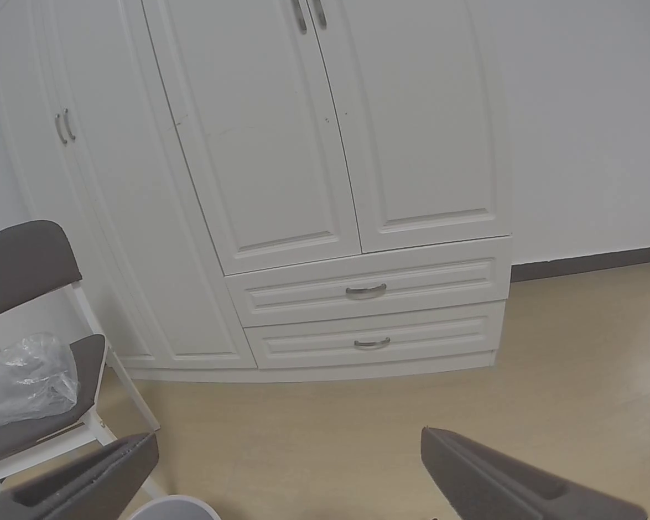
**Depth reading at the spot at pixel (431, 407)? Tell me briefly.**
0.756 m.

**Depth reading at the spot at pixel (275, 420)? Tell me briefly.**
0.802 m.

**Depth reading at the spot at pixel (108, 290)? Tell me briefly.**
0.875 m.

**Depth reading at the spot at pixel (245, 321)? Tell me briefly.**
0.858 m.

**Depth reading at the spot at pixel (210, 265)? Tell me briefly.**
0.798 m.

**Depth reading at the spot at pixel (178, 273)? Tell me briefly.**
0.816 m.

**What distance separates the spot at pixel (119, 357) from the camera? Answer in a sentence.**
It's 1.016 m away.

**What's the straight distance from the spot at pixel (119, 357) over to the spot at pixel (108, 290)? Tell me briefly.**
Best guess: 0.363 m.

